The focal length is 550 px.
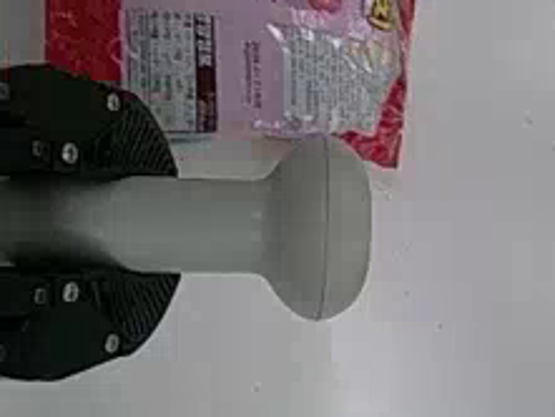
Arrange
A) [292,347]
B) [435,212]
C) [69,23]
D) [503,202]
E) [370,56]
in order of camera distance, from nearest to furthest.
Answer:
[69,23] → [370,56] → [292,347] → [435,212] → [503,202]

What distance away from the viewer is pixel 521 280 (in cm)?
47.5

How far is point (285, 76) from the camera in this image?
0.935 feet

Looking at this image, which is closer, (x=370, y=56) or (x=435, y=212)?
(x=370, y=56)

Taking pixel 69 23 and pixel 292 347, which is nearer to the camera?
pixel 69 23

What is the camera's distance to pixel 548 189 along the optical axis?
501 millimetres

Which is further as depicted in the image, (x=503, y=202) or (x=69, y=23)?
(x=503, y=202)

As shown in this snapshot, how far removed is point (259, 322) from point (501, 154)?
27.1 cm

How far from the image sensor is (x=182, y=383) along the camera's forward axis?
321mm

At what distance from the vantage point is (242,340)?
34.0 centimetres

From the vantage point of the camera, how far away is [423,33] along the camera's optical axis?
429 mm

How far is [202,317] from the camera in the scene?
0.33 m

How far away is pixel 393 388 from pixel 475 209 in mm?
166

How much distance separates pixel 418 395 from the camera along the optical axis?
1.338 ft

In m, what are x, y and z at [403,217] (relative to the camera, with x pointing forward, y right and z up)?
(0.409, 0.097, -0.007)

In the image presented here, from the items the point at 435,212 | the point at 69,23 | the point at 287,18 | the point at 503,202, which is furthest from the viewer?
the point at 503,202

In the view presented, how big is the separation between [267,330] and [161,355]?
67mm

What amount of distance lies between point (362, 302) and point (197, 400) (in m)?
0.13

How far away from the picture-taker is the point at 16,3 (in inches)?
11.41

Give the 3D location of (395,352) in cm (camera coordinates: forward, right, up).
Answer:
(39.9, 8.9, -10.8)

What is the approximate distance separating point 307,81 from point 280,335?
162mm

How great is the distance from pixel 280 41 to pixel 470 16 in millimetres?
254

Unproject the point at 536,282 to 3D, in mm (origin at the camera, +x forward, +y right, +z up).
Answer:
(486, 244, -70)
